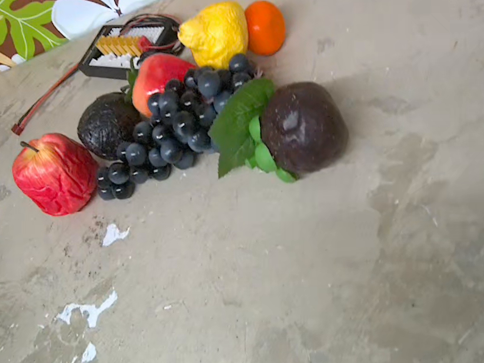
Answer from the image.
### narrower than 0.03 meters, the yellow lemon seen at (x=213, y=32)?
no

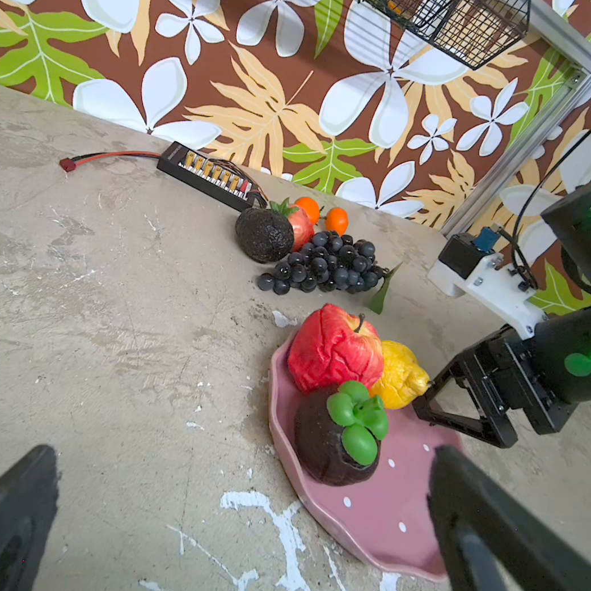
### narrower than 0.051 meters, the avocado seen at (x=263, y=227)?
no

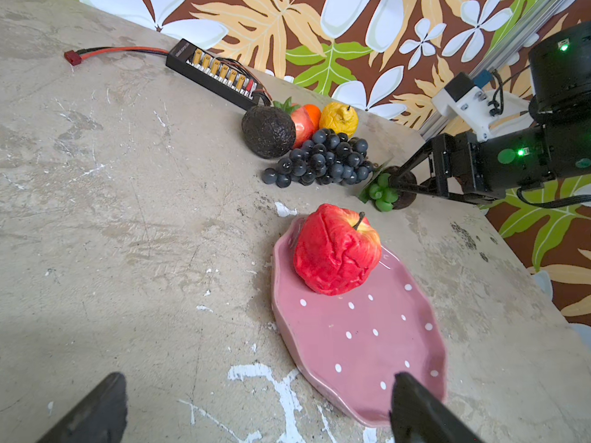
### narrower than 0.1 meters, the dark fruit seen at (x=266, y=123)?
yes

